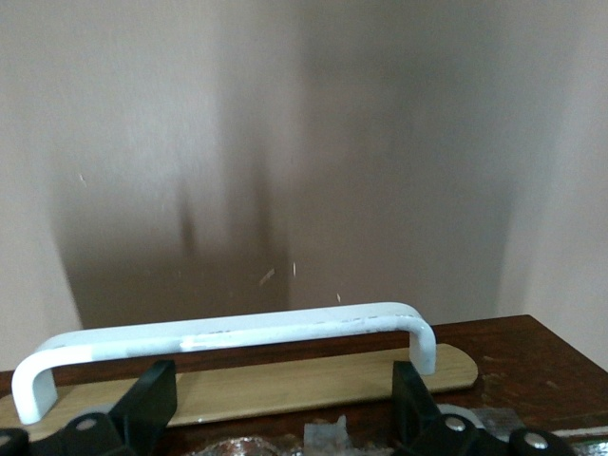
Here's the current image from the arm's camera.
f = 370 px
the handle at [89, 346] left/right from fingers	left by 7 centimetres
